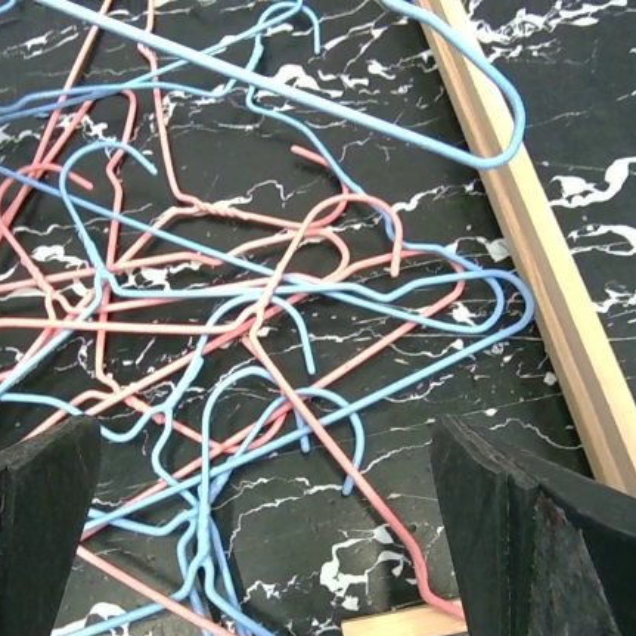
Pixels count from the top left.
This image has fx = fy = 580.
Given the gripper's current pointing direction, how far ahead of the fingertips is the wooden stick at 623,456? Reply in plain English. In the gripper's forward direction, the gap from the tips to the wooden stick at 623,456 measures 38 mm.
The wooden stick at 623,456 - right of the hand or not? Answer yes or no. Yes.
